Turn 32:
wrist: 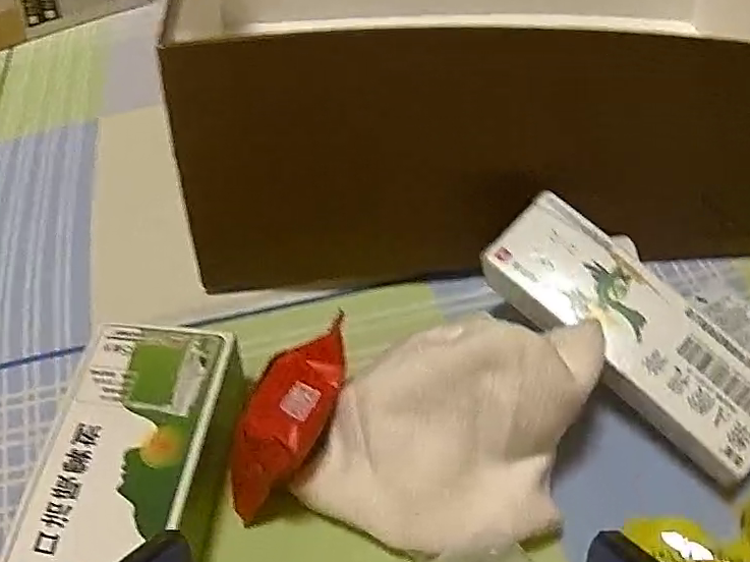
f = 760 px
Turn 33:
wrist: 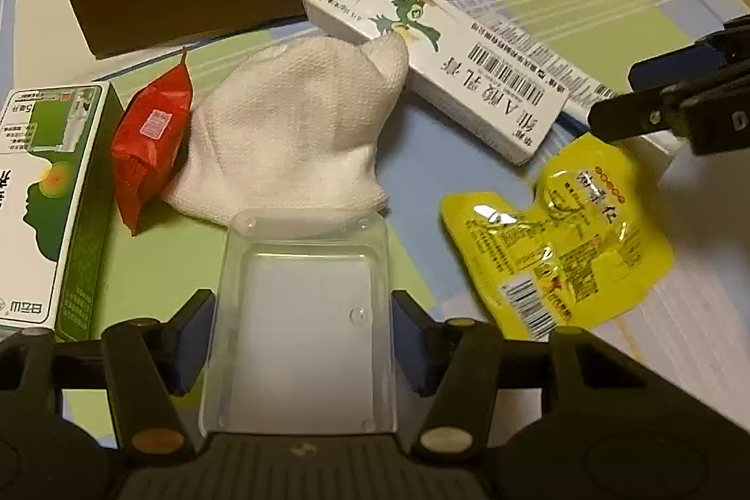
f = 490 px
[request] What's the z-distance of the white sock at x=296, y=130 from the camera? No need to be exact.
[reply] 18 centimetres.
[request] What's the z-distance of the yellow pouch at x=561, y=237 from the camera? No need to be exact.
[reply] 18 centimetres.
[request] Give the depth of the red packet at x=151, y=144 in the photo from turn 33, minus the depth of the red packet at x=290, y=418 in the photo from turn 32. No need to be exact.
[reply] -6 centimetres.
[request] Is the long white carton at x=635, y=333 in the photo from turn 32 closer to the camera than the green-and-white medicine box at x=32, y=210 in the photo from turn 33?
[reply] No.
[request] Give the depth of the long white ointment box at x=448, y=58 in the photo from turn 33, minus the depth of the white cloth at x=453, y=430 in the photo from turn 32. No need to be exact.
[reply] -3 centimetres.
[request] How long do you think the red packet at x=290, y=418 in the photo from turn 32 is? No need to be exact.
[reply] 7 centimetres.
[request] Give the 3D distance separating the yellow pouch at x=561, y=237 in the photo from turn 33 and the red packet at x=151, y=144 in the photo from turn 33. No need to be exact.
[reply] 16 centimetres.
